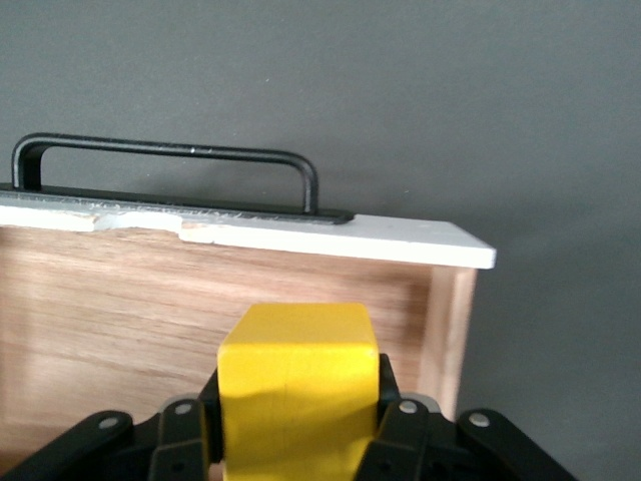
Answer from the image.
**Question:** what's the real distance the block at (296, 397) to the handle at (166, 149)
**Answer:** 14.5 cm

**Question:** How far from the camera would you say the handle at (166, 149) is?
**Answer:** 20.0 cm

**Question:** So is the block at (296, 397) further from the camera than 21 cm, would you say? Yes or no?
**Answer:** no

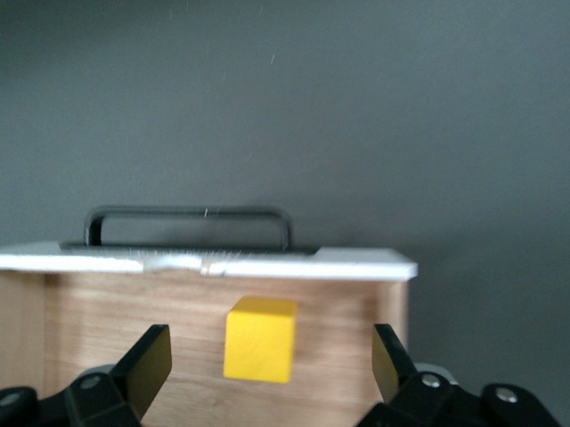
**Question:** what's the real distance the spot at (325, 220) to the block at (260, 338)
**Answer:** 19.7 cm

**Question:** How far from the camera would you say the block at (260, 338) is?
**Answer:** 23.9 cm

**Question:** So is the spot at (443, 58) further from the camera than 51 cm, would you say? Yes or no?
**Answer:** no

